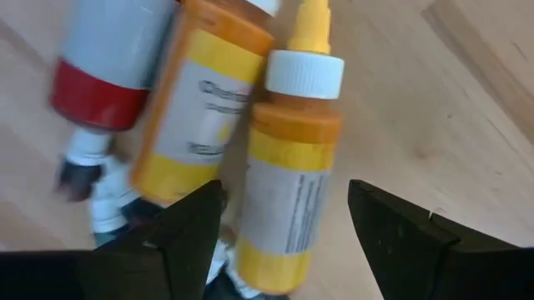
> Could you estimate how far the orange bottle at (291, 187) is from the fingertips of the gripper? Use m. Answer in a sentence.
The gap is 0.011 metres.
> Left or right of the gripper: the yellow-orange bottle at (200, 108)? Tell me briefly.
Easy: left.
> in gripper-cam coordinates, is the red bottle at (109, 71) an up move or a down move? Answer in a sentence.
It has to go up to point at the red bottle at (109, 71).
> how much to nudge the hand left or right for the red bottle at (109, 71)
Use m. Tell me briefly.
0.067 metres to the left, more or less.
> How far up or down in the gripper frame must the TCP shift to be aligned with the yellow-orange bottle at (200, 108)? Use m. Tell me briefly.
About 0.035 metres up.
